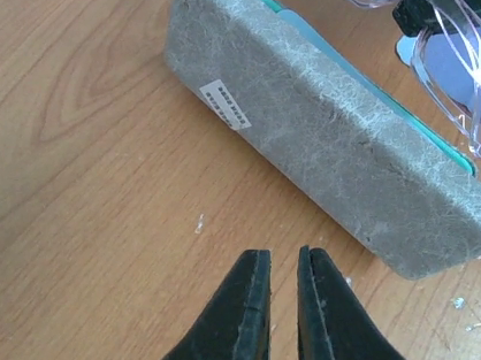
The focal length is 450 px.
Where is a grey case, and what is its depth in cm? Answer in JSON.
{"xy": [381, 180], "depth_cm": 17.5}
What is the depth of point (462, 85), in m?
0.188
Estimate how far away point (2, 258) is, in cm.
19.2
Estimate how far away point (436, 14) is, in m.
0.186
